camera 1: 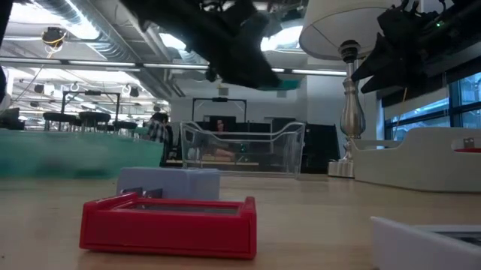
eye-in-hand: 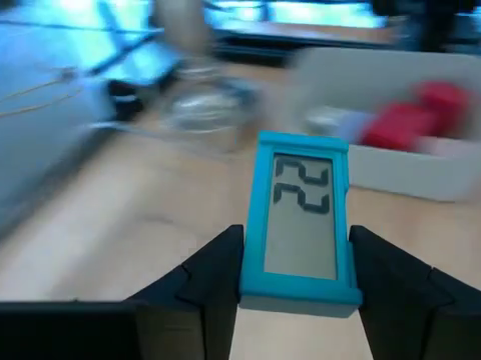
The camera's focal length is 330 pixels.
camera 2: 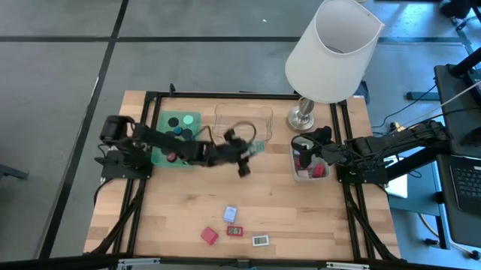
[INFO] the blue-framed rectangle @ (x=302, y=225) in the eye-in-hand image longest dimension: 6.2 cm
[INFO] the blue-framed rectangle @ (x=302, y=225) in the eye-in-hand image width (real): 3.1 cm
